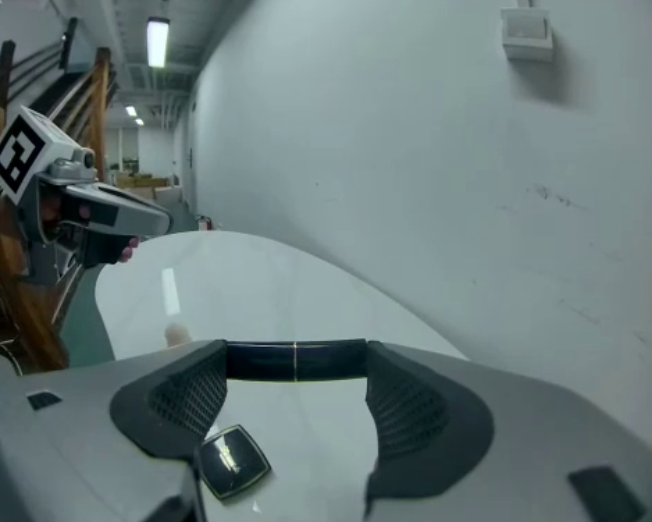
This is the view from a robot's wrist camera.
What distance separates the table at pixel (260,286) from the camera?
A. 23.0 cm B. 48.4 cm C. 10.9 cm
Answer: B
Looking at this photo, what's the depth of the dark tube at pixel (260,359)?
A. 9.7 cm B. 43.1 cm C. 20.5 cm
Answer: A
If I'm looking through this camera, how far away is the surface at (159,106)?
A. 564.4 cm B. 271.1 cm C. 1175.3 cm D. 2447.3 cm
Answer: B
